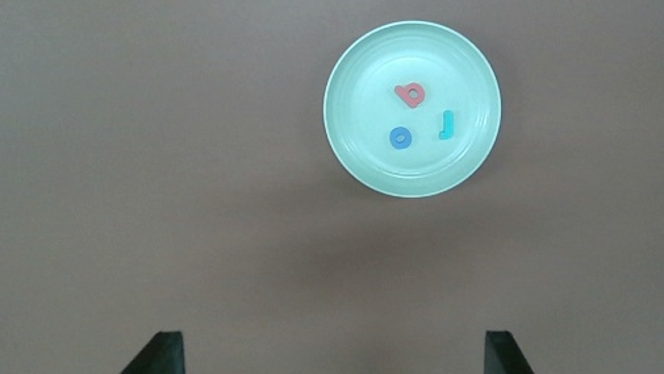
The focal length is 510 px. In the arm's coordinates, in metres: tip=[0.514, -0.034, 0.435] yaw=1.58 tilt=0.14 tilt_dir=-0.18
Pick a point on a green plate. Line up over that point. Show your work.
Green plate: at (412, 100)
Where the gripper would land: (368, 120)
Offset right in the picture ≈ 0.050 m
Offset up in the picture ≈ 0.022 m
Picture right, in the arm's axes = (cos(yaw), sin(yaw)) = (cos(1.58), sin(1.58)) = (-0.009, 1.000)
Picture up, in the arm's axes = (-sin(yaw), cos(yaw)) = (-1.000, -0.009)
Move = offset right × picture right + offset up × picture up = 0.050 × (-0.009, 1.000) + 0.022 × (-1.000, -0.009) = (-0.022, 0.050) m
Target = tip + move = (0.514, -0.034) + (-0.022, 0.050) = (0.492, 0.016) m
Distance to move = √((-0.022)² + 0.050²) = 0.055 m
Already lined up (within 0.02 m)? 0.055 ≥ 0.02, so no
